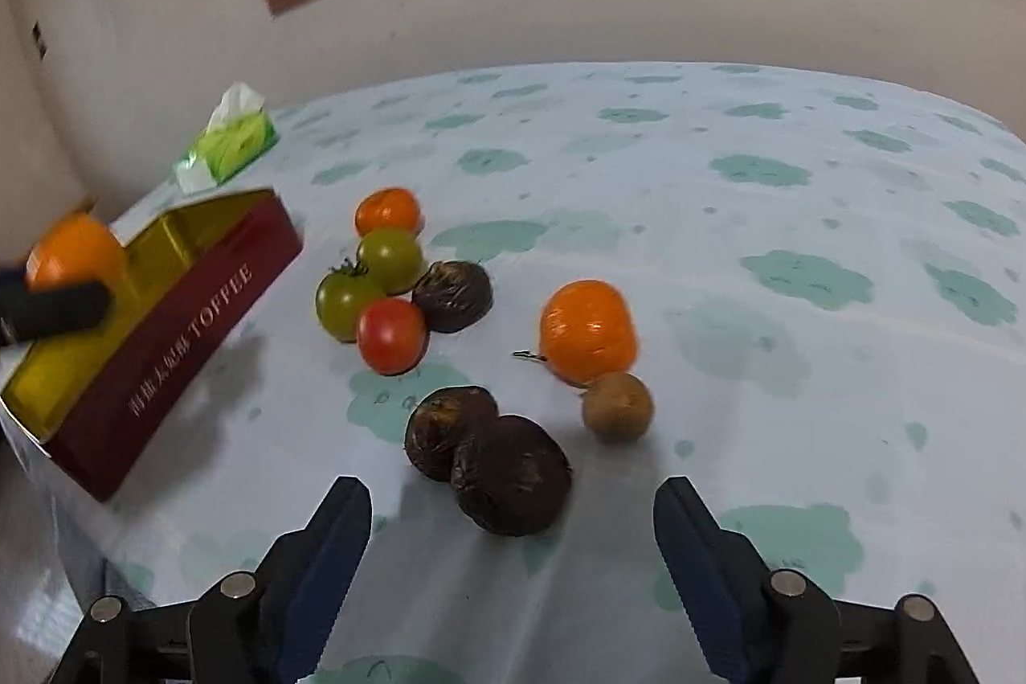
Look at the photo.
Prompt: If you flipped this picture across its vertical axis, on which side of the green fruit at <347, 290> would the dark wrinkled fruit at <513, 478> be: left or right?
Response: left

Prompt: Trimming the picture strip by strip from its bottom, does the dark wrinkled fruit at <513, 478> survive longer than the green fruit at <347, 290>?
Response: no

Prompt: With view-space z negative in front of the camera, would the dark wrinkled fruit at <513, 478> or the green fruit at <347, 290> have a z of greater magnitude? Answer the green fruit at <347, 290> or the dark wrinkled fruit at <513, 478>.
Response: the green fruit

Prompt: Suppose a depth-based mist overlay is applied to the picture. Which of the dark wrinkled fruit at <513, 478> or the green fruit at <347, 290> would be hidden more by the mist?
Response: the green fruit

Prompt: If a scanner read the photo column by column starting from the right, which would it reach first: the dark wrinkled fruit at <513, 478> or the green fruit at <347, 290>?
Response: the dark wrinkled fruit

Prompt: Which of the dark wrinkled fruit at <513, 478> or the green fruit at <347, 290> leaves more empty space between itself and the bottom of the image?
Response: the green fruit

